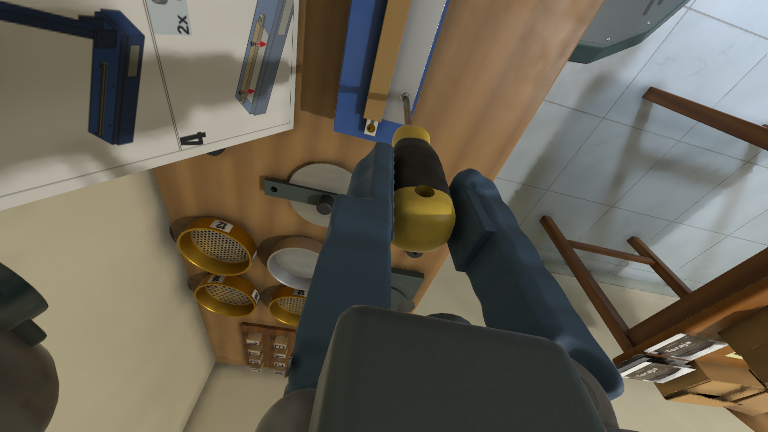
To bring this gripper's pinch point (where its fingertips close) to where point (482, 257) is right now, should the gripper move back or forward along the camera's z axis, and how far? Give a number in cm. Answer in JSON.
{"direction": "back", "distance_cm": 3.4}

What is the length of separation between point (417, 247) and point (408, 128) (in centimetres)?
9.3

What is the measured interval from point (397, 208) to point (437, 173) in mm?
33

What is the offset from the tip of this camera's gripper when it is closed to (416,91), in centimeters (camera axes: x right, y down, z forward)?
(3.1, -10.1, 12.3)

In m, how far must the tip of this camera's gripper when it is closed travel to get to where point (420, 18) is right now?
0.172

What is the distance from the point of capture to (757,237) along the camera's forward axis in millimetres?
1533

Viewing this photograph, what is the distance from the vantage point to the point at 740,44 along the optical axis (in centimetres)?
95.5

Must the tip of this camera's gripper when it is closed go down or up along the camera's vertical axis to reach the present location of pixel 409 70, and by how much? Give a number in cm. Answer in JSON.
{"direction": "up", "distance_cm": 11.6}

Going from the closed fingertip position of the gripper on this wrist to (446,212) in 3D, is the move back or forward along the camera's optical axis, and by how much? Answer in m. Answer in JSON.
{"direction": "back", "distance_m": 0.036}

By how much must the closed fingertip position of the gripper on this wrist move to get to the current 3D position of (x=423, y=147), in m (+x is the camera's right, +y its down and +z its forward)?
(0.021, -0.015, 0.005)

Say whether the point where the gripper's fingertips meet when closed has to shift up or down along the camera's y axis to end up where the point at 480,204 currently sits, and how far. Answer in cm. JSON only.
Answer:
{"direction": "down", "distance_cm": 1.9}

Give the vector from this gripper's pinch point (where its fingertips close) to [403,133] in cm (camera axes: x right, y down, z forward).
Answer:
(1.1, -2.9, 2.8)

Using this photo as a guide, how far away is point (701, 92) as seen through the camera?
1058 millimetres

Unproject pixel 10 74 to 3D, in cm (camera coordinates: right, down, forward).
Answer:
(-20.7, -7.8, 15.0)

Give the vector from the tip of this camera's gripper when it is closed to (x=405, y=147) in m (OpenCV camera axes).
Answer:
(0.010, -0.014, 0.003)

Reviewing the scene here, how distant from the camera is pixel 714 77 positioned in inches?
40.28

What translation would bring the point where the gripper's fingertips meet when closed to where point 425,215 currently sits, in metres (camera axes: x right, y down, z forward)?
(0.015, 0.024, -0.038)

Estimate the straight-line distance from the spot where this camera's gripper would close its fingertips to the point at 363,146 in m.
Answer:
0.240

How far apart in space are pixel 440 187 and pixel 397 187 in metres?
0.020

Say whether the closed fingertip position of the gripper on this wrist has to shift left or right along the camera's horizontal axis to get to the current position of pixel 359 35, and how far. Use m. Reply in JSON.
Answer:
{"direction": "left", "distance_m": 0.024}
